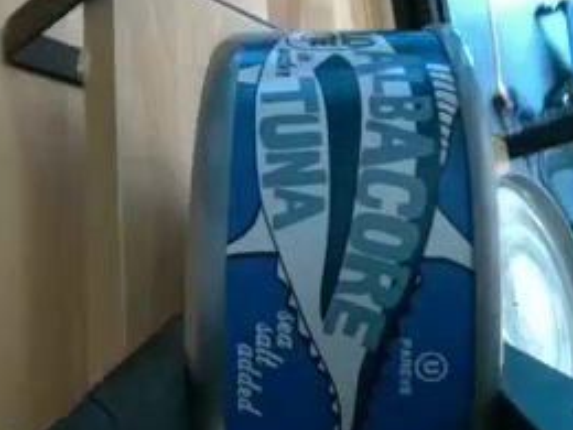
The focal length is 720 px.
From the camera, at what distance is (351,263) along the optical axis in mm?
77

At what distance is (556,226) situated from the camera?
0.230 metres

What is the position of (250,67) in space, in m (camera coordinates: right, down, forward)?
(-0.005, -0.018, 0.088)

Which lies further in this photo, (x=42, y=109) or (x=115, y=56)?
(x=42, y=109)

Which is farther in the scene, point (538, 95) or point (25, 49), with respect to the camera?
point (538, 95)

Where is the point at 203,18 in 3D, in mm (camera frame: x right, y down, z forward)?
(-20, -46, 168)

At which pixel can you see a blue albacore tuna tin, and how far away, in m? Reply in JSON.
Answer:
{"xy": [344, 294], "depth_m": 0.077}

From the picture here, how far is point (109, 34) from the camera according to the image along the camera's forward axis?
0.487 ft

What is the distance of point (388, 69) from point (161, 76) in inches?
3.12

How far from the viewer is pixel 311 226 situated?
0.078 meters

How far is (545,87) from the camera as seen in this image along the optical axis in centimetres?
299.9

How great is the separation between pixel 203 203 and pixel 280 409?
0.94 inches

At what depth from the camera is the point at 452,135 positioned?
8.1 centimetres

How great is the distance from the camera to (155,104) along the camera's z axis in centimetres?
15.1

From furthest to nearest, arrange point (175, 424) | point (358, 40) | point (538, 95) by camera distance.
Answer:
point (538, 95), point (358, 40), point (175, 424)

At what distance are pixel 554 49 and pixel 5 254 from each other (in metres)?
3.353

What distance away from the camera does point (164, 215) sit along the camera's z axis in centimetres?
14.6

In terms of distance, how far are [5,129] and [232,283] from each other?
0.383 ft
